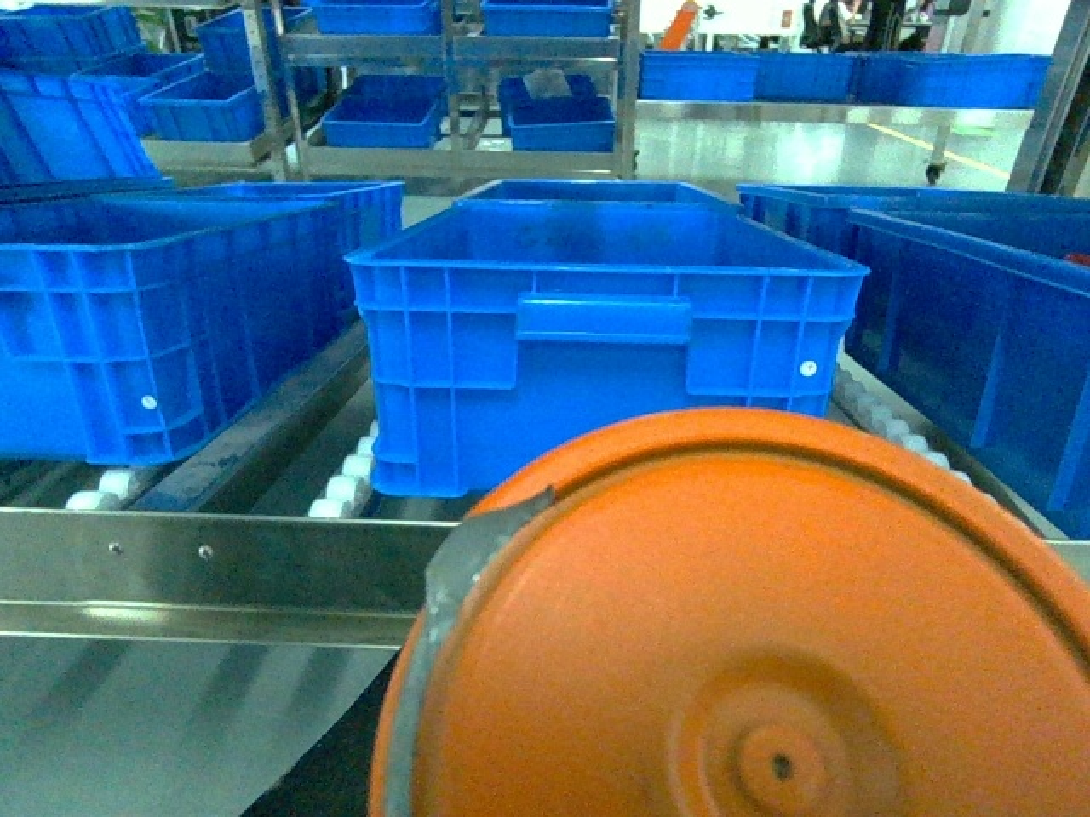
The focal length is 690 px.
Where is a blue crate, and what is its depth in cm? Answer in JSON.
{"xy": [532, 324], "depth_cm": 41.0}
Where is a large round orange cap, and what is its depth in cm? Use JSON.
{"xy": [758, 613], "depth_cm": 10.4}
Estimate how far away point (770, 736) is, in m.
0.09
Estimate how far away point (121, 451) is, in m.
0.50
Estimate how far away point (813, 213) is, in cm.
85.1
